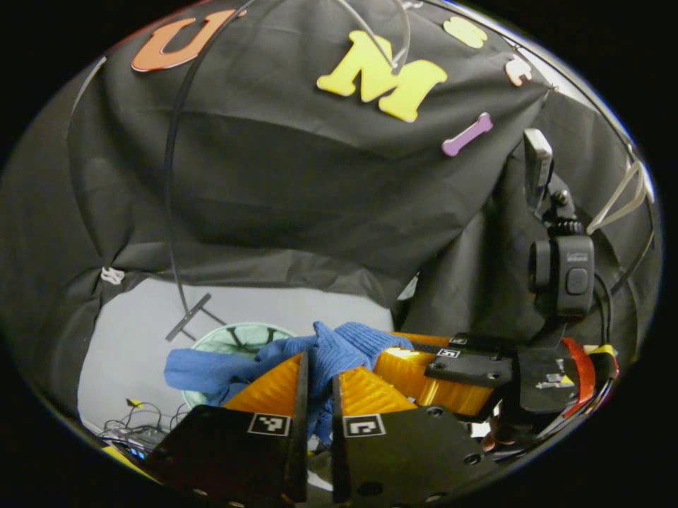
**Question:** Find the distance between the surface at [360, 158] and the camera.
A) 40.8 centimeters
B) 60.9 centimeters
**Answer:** B)

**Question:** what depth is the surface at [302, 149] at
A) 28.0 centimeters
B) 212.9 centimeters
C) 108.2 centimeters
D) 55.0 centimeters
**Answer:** D)

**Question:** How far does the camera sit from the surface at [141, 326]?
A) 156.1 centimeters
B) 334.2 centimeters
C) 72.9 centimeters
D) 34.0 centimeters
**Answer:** C)

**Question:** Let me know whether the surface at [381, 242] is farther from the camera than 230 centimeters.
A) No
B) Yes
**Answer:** A)

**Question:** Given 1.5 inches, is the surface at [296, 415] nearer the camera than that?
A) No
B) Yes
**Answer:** A)

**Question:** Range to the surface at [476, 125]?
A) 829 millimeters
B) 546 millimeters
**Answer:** B)

